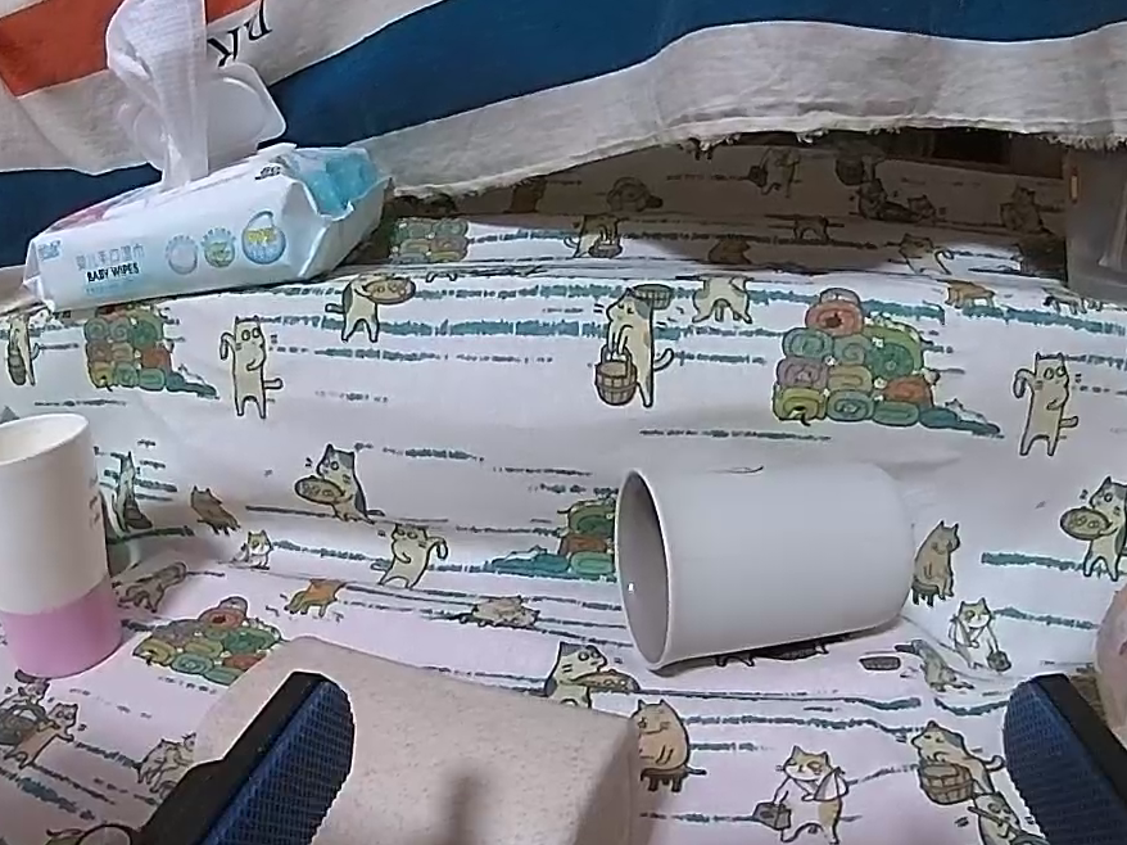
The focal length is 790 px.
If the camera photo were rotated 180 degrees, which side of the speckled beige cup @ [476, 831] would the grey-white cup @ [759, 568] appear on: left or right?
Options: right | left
left
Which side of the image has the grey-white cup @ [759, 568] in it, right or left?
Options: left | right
right
